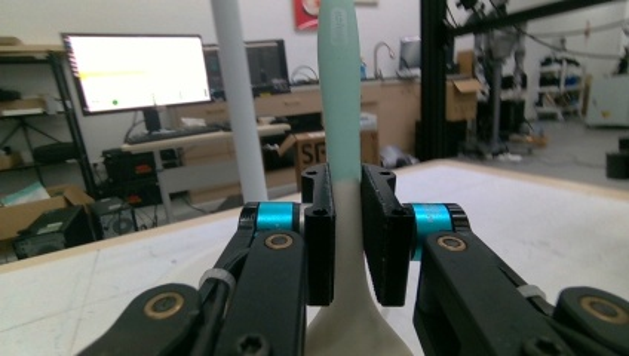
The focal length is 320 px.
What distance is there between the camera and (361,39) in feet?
11.146

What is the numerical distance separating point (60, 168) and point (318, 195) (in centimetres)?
307.9

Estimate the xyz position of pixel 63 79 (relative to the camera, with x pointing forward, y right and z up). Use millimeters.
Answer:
(2317, -1819, 710)

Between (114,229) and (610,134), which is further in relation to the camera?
(610,134)

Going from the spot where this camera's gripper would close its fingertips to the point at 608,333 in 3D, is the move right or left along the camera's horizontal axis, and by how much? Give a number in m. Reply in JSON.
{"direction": "right", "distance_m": 0.034}

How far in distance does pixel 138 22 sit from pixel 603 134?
16.641 ft

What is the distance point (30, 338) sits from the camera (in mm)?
247

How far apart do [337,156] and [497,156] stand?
3634mm

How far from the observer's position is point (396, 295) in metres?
0.082

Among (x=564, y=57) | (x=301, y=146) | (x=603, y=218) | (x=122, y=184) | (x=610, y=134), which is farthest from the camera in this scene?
(x=564, y=57)

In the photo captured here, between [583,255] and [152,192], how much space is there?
257.9cm

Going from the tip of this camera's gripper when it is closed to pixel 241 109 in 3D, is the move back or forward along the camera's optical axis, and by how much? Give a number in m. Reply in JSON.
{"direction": "forward", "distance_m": 0.124}

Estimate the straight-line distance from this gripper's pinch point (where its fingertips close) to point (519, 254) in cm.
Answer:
27.5

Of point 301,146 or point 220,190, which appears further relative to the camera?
point 220,190

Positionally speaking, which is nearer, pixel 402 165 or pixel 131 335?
pixel 131 335

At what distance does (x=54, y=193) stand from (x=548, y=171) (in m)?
3.709

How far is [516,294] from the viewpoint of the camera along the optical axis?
55mm

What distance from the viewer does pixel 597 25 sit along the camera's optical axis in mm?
4344

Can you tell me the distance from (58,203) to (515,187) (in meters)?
2.321

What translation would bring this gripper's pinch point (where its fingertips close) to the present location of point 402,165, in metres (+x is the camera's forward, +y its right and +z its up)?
(2.340, 0.670, 0.095)

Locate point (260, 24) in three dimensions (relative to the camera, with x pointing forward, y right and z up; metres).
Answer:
(2.909, -0.481, 1.385)

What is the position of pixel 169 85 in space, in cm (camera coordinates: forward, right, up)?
(163.2, -73.1, 46.8)

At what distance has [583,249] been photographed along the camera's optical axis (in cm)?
30.2

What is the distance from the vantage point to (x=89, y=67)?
1.435 m

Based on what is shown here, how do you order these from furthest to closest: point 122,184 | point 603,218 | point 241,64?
1. point 122,184
2. point 603,218
3. point 241,64

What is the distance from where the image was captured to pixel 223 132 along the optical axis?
5.268 feet

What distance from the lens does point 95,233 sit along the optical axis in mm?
1477
